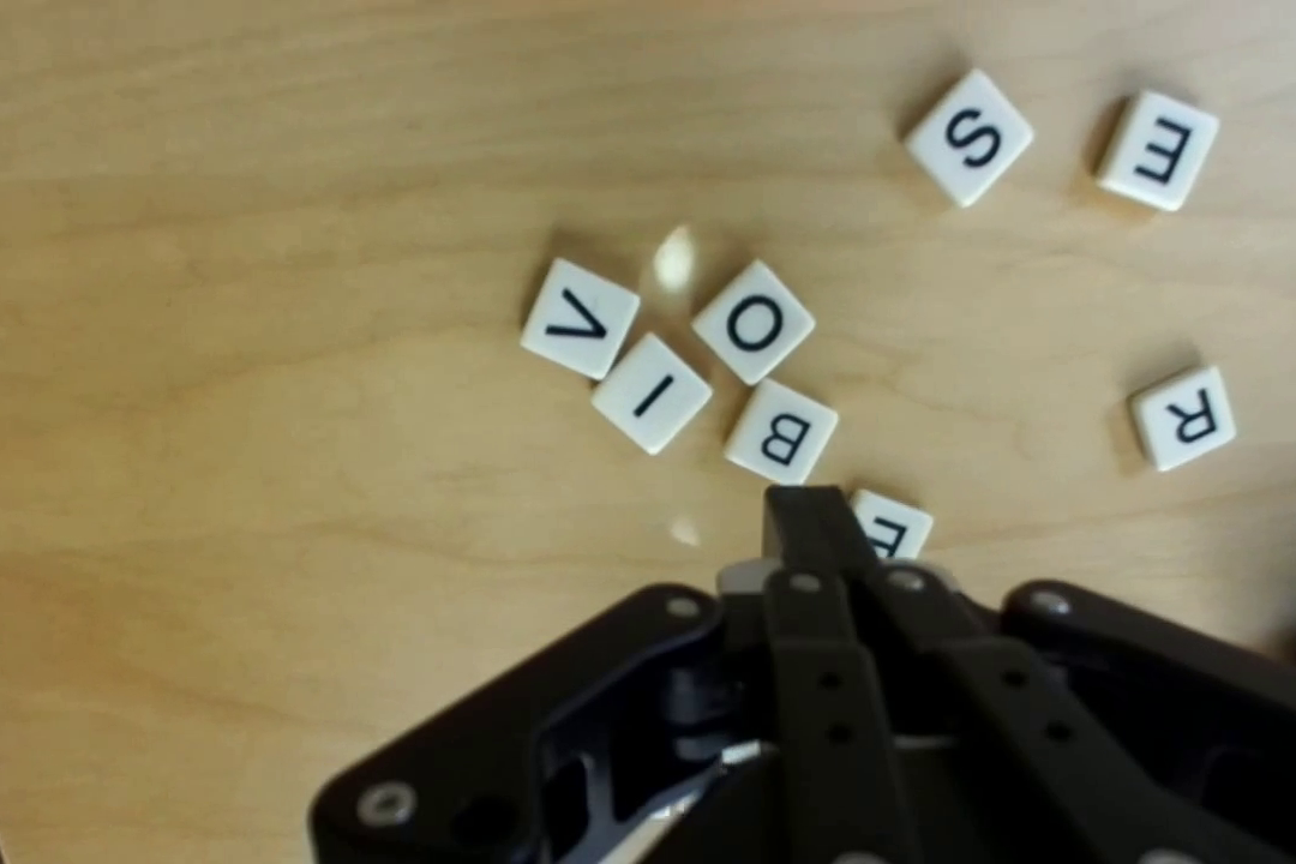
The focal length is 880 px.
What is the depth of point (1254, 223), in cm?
18.4
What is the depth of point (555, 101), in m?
0.164
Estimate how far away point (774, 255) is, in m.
0.176
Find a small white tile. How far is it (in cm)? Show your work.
Position in the image: (583, 307)
Opposite edges: (535, 300), (623, 339)
Apparent size = √((623 - 535)² + (339 - 300)²) = 96 px
Actual size ≈ 1.9 cm
Depth = focal length × actual size / apparent size = 880 × 1.9 / 96 = 17.4 cm
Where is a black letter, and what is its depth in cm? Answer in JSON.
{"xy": [967, 115], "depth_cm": 16.8}
